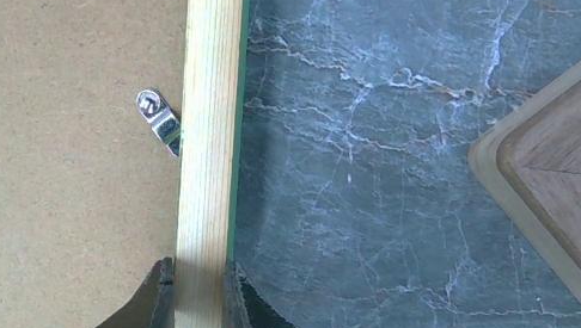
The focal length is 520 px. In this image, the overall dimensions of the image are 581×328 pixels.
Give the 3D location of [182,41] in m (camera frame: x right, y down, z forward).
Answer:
(-0.032, -0.036, 0.151)

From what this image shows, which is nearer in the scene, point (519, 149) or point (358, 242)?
point (519, 149)

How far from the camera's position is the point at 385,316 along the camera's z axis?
163 millimetres

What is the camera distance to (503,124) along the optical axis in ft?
0.503

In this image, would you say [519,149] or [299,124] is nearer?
[519,149]

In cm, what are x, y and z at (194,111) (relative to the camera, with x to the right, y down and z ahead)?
(-2.6, -1.4, 14.1)

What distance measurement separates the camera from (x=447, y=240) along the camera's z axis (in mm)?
163

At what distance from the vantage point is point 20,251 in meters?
0.151

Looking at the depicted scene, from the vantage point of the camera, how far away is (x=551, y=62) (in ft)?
0.533

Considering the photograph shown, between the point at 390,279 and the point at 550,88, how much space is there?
0.067 metres

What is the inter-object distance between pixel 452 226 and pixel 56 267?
122 mm

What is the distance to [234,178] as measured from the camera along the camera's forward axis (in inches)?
5.64

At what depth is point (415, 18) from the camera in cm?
16.2

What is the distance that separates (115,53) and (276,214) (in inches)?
2.72

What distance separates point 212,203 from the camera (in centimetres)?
14.1

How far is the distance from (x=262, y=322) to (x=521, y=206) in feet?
0.279

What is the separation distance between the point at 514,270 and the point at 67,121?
141mm

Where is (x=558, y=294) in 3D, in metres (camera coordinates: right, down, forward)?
(0.078, 0.039, 0.163)

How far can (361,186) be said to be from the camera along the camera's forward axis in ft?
0.532

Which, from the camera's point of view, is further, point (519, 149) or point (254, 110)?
point (254, 110)

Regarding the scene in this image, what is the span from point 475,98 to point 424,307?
0.064 metres
